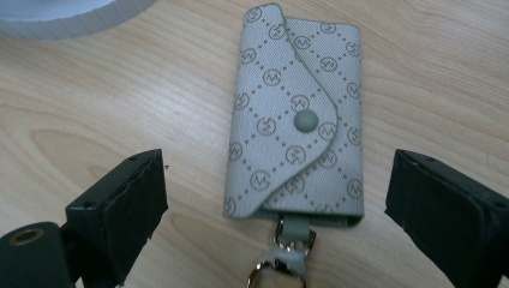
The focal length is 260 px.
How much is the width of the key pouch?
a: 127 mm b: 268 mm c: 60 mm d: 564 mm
c
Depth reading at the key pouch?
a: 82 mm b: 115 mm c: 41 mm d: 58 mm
b
